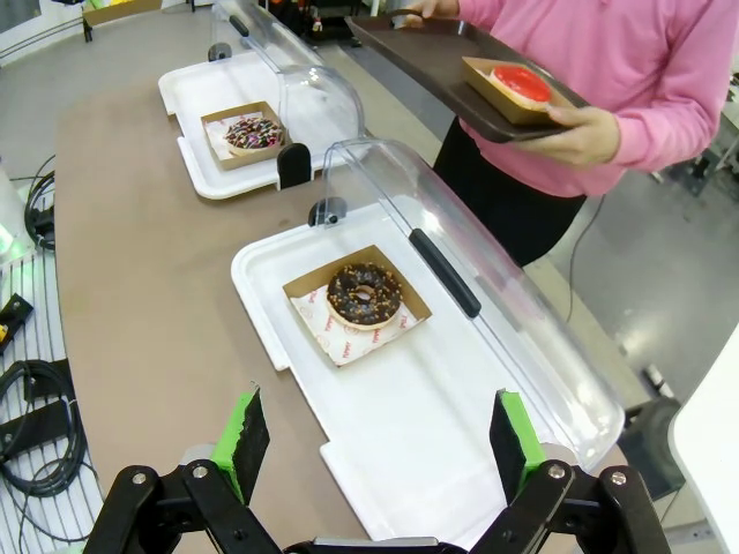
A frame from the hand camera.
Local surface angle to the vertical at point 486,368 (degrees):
89°
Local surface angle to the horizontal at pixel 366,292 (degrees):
3°
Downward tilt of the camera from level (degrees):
54°
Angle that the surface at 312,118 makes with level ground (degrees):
76°
